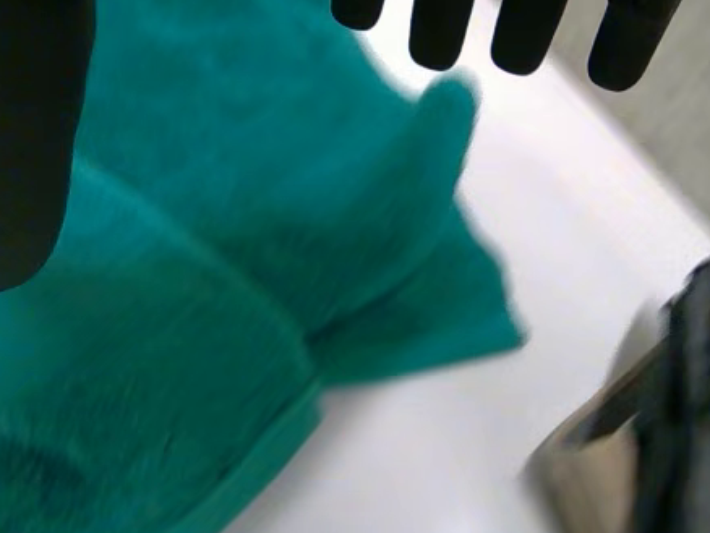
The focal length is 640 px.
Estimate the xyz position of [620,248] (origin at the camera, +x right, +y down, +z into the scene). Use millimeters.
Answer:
(206, -14, 499)

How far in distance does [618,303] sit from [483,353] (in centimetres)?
16.6

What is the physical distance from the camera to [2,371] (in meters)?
0.19

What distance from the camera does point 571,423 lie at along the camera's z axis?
1.072ft

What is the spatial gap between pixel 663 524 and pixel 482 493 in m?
0.08

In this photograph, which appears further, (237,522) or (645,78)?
(645,78)

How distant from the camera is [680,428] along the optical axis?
23.8 cm

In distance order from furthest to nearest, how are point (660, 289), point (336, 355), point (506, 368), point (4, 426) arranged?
point (660, 289) → point (506, 368) → point (336, 355) → point (4, 426)

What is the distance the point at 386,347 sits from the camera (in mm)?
288

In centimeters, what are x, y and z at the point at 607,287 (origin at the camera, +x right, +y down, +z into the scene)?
(17.5, 1.4, 44.9)

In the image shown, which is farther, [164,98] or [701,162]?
[701,162]

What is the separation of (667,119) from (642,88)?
34 mm

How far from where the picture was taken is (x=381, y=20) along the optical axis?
48.4 cm

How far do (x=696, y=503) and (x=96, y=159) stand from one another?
0.25m

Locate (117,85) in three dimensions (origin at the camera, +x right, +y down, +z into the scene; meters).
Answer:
(-0.105, -0.080, 0.276)

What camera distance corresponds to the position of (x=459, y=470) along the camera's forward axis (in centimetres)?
27.7

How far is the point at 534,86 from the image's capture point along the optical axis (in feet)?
1.98

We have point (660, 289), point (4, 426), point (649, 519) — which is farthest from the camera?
point (660, 289)

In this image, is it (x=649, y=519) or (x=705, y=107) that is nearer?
(x=649, y=519)

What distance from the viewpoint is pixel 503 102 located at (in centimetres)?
53.5

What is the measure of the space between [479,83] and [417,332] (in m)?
0.30

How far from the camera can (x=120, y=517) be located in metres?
0.18

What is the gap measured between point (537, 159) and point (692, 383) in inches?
11.03
